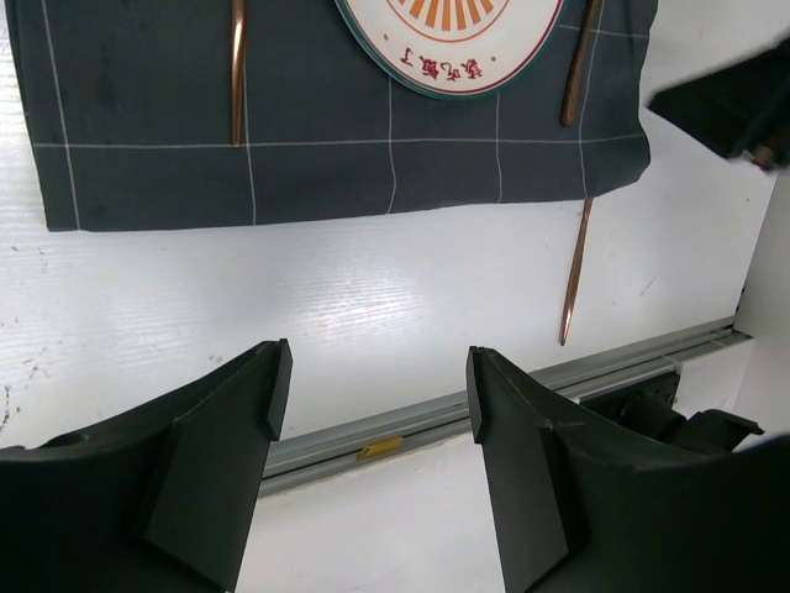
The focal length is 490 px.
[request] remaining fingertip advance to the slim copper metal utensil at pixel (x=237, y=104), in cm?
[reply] The slim copper metal utensil at pixel (x=237, y=104) is 19.2 centimeters ahead.
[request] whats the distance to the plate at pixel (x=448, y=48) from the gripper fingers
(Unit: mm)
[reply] The fingertips are 272 millimeters from the plate at pixel (x=448, y=48).
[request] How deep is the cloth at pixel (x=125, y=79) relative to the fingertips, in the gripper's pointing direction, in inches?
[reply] Something like 6.8 inches.
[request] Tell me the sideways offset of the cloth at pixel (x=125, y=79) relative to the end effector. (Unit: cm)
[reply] Estimate: 14.1 centimeters left.
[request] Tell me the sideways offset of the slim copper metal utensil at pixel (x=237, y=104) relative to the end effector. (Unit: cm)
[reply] From here, 9.0 centimeters left.
